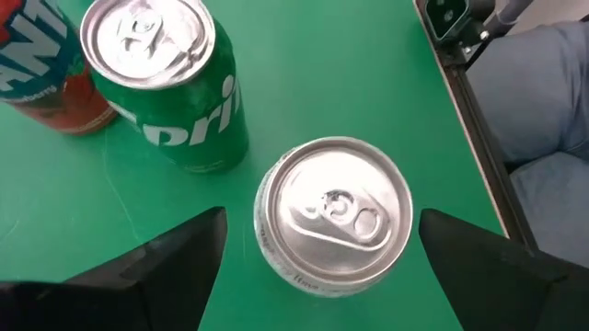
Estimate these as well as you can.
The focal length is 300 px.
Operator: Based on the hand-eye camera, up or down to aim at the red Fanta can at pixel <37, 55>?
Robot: From the wrist cam's viewpoint, getting the tool on the red Fanta can at pixel <37, 55> means going up.
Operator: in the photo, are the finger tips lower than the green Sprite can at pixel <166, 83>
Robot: Yes.
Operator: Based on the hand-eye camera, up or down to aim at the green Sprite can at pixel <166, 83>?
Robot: From the wrist cam's viewpoint, getting the tool on the green Sprite can at pixel <166, 83> means going up.
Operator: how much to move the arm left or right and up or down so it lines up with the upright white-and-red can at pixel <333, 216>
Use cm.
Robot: Getting the TCP in line with the upright white-and-red can at pixel <333, 216> takes 0.3cm to the right and 0.3cm up.
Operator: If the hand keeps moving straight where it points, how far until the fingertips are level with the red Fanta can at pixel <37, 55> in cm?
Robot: Counting only the direction the gripper points, the red Fanta can at pixel <37, 55> is ahead of the jaw tips by 7.2cm.
